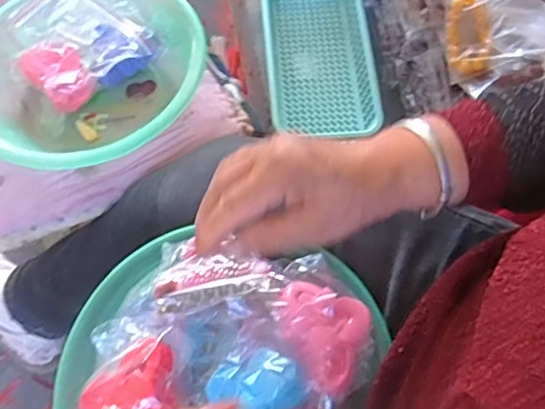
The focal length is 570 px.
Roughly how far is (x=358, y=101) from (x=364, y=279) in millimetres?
327

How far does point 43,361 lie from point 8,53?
0.383 meters

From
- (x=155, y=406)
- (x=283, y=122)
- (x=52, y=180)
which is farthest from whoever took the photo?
(x=283, y=122)

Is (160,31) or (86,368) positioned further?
(160,31)

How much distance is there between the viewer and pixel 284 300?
1.383 ft

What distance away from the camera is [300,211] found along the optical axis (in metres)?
0.337

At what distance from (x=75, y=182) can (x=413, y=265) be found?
0.339 meters

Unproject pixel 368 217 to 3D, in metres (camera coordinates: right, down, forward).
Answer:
(0.058, 0.006, 0.342)

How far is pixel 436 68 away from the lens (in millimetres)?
623

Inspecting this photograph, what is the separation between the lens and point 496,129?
1.146ft

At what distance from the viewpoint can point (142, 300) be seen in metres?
0.456

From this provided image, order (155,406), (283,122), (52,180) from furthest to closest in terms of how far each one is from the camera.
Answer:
(283,122) > (52,180) > (155,406)

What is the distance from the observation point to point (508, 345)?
0.275 m

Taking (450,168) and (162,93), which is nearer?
(450,168)

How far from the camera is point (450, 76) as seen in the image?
598 mm

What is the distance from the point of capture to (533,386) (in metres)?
0.253

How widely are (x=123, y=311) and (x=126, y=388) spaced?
6.5 centimetres

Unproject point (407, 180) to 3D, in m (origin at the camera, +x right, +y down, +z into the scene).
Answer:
(0.081, -0.016, 0.341)

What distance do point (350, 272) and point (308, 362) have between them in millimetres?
77

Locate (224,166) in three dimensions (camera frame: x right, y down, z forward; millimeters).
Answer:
(-31, -26, 370)

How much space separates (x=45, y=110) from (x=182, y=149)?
0.509 feet

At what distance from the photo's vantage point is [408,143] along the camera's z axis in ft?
1.142

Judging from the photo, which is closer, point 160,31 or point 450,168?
point 450,168
